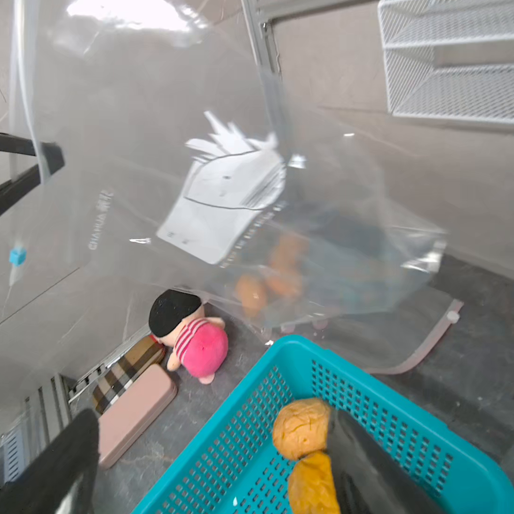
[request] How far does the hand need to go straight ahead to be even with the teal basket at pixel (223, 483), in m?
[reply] 0.176 metres.
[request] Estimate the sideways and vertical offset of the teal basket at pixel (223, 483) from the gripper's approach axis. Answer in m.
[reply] Right 0.005 metres and down 0.361 metres.
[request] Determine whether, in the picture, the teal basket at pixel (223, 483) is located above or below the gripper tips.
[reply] Below.
